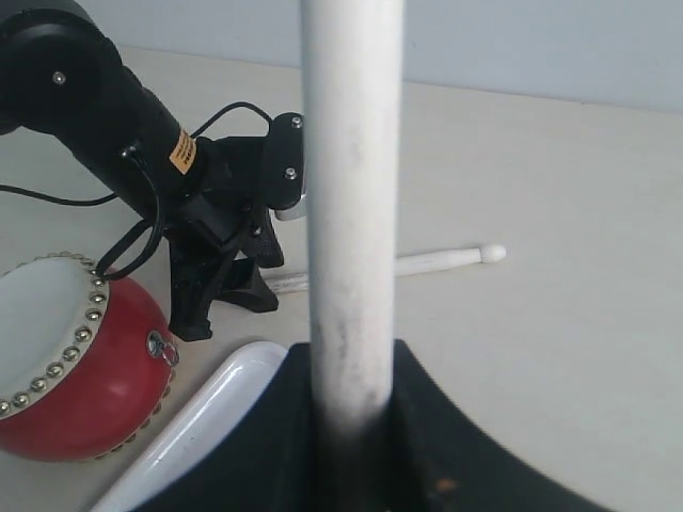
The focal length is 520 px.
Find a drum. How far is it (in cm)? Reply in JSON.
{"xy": [89, 357], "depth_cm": 32.5}
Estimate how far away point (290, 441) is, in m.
0.08
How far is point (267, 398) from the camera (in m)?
0.09
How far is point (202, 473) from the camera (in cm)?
7.0
